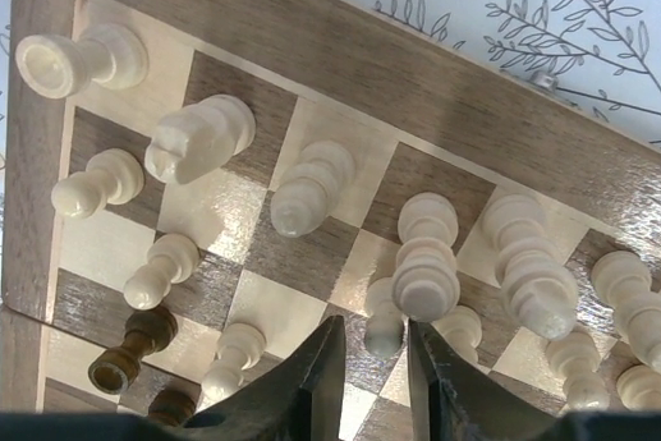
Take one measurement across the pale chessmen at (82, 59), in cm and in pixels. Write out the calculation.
True size ≈ 3.2 cm
Edges: (19, 69), (146, 51)
Size in pixels = √((146 - 19)² + (69 - 51)²) = 128 px
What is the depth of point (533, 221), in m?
0.133
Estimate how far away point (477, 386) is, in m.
0.091
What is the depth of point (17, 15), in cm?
13.7
